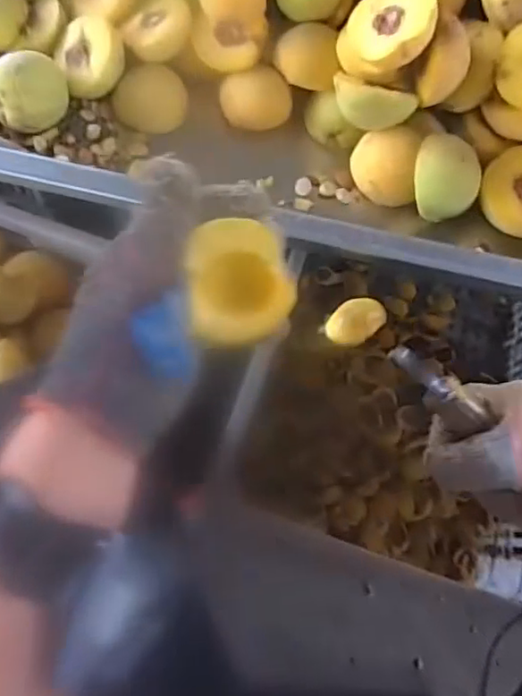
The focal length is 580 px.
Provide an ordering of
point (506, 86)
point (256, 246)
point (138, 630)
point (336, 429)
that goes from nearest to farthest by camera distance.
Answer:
point (256, 246)
point (138, 630)
point (506, 86)
point (336, 429)

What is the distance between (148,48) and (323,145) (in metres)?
0.171

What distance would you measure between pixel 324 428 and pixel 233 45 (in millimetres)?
458

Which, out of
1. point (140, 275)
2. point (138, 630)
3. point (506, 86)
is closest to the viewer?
point (140, 275)

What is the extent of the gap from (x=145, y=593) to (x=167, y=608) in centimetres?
1.7

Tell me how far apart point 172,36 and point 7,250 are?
318 mm

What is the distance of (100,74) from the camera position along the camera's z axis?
0.466 metres

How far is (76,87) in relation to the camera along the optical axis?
47.1 cm

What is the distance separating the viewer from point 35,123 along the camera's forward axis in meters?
0.453

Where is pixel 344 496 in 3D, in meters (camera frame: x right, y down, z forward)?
(0.101, 0.178, 0.745)

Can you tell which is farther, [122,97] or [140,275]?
[122,97]

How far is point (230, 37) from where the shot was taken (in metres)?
0.466

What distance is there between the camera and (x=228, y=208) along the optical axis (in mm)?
294

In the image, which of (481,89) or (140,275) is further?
(481,89)

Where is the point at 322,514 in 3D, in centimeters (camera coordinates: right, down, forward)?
(7.3, 20.0, 74.5)

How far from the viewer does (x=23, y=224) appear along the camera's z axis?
63.9 cm

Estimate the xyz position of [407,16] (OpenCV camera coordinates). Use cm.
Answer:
(10.6, -24.1, 40.4)

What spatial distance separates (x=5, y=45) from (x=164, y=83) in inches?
5.89

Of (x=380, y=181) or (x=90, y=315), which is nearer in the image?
(x=90, y=315)

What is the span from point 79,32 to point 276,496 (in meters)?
0.557

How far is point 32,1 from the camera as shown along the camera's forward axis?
1.609ft

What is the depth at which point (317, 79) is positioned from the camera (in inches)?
18.80

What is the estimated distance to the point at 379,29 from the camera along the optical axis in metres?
0.413
